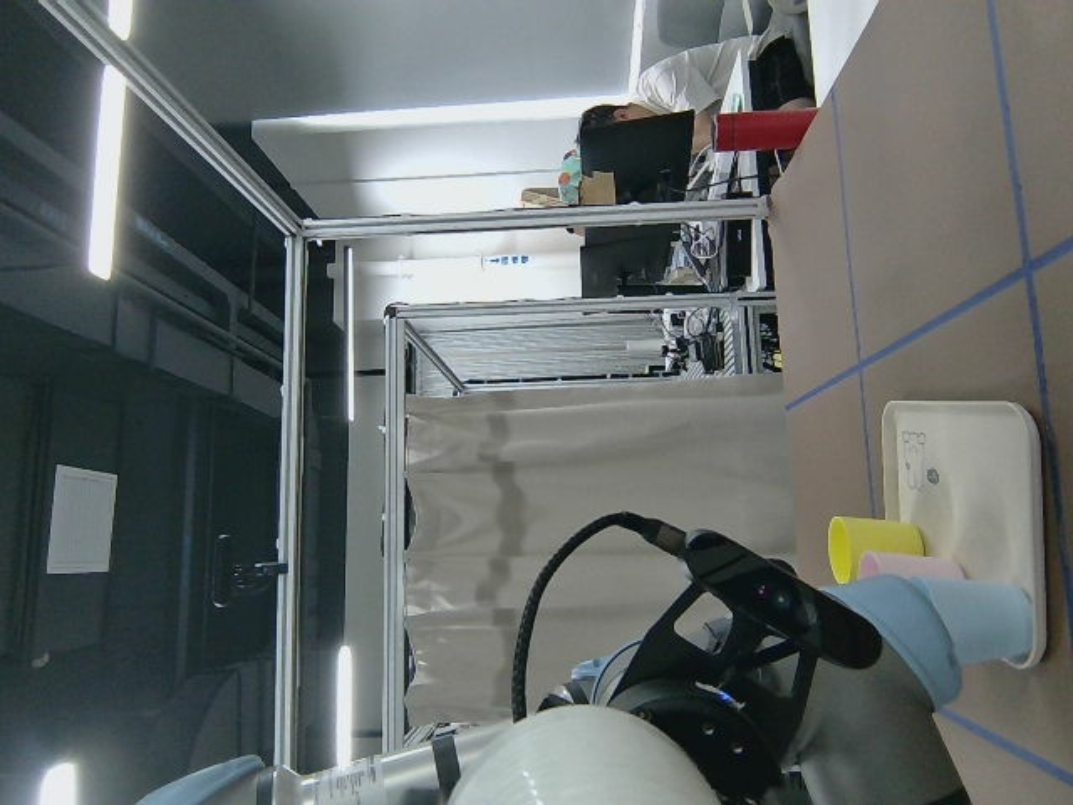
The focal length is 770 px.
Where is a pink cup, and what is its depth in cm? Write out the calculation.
Location: (869, 560)
Endpoints: (860, 565), (956, 565)
Apparent span = 956 - 860 = 96 px
Physical span ≈ 9.3 cm
Depth = focal length · physical span / apparent span = 770 · 9.3 / 96 = 74.6 cm
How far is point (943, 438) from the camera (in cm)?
78.2
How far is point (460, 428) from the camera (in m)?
2.062
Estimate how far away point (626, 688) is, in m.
0.416
